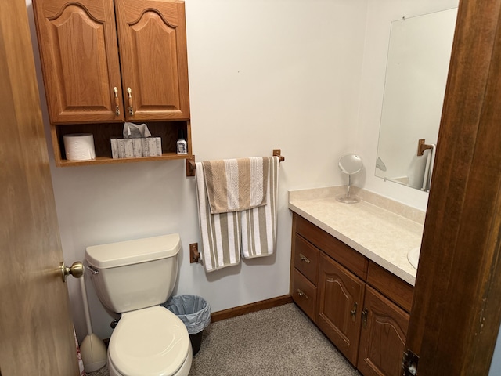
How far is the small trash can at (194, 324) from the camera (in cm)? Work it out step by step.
Opposite edges: (169, 298), (199, 349)
True span ≈ 36.5 cm
Span in pixels = √((199 − 169)² + (349 − 298)²) = 59 px
Focal length ≈ 330 px
Depth = focal length × true span / span in pixels = 330 × 36.5 / 59 = 204.2 cm
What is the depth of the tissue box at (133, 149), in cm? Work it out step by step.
Opposite edges: (111, 149), (161, 146)
True span ≈ 25.8 cm
Span in pixels = √((161 − 111)² + (149 − 146)²) = 50 px
Depth = focal length × true span / span in pixels = 330 × 25.8 / 50 = 170.3 cm
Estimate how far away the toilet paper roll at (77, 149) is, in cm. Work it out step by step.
Opposite edges: (64, 147), (94, 147)
True span ≈ 14.6 cm
Span in pixels = 94 − 64 = 30 px
Depth = focal length × true span / span in pixels = 330 × 14.6 / 30 = 160.6 cm
